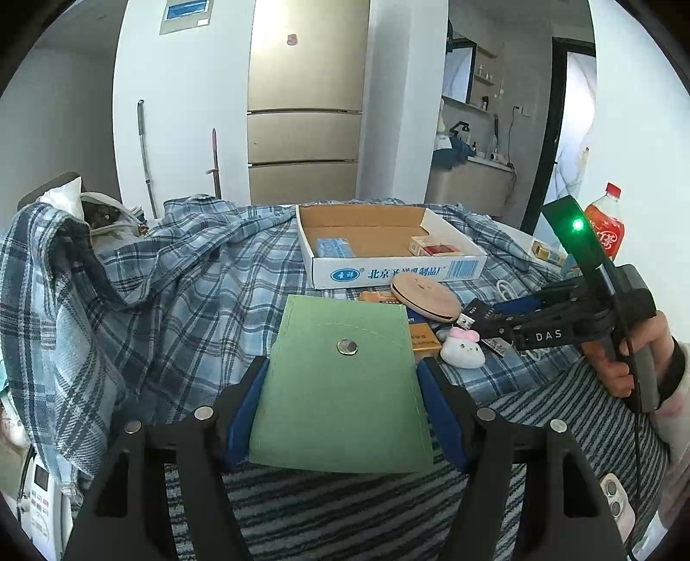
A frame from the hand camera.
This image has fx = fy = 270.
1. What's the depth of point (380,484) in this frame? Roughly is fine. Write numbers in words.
eleven centimetres
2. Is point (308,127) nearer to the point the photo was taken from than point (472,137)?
yes
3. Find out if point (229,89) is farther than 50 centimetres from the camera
yes
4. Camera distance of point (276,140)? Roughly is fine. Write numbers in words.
one hundred centimetres
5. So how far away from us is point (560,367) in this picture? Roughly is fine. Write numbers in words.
twenty-two centimetres
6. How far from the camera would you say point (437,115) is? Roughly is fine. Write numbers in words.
one hundred nineteen centimetres
